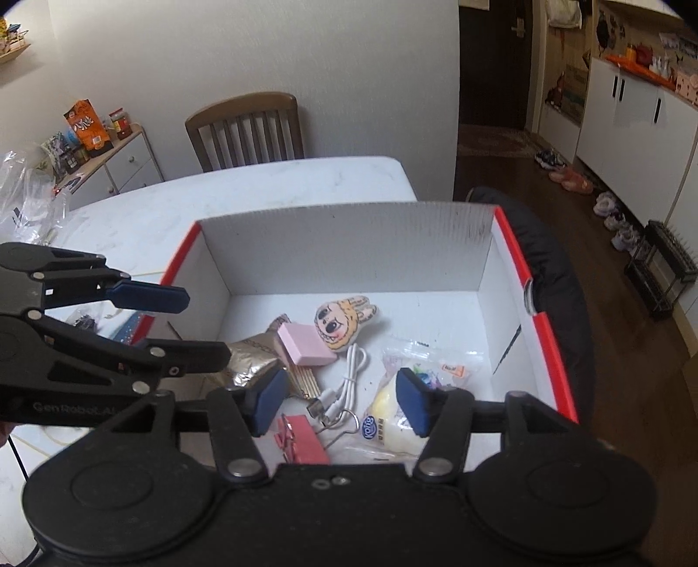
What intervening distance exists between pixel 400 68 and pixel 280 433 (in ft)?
3.848

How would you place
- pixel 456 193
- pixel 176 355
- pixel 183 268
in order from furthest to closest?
1. pixel 456 193
2. pixel 183 268
3. pixel 176 355

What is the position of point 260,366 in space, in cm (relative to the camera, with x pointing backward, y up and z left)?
(-24.2, -5.3, 6.3)

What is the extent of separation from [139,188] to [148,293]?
4.097ft

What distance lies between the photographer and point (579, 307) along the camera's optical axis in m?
0.245

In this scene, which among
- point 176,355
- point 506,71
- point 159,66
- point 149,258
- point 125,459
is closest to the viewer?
point 125,459

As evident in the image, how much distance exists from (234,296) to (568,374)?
1.123ft

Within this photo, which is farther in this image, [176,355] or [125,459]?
[176,355]

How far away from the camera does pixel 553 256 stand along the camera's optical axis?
28.4 centimetres

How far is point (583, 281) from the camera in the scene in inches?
48.61

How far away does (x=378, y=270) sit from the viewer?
313 millimetres

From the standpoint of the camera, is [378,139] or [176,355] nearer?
[176,355]

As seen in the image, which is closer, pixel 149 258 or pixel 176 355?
pixel 176 355

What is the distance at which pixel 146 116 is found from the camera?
102.7 cm

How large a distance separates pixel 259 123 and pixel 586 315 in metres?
1.221

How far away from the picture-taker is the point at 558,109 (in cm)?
180.8

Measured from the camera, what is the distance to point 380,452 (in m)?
0.220

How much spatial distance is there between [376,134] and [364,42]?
0.377m

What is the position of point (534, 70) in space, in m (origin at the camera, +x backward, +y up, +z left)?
(-1.876, 1.935, -1.631)

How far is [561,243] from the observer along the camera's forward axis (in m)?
1.425

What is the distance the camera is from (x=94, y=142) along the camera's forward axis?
89.2cm

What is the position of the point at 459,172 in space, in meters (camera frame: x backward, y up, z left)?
(-1.961, 0.836, -0.787)
